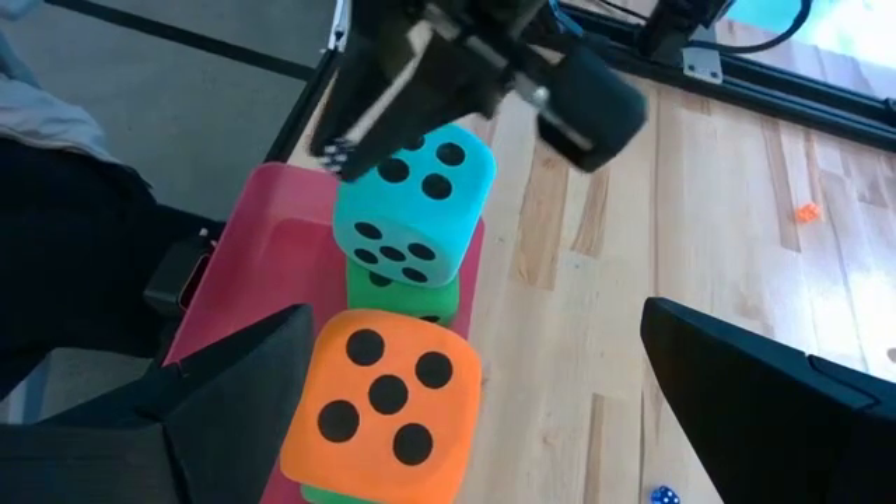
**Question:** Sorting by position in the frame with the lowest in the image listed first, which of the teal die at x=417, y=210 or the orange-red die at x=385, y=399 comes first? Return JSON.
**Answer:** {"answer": "the orange-red die"}

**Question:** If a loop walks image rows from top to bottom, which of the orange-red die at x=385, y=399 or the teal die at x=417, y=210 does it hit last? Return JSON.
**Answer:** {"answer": "the orange-red die"}

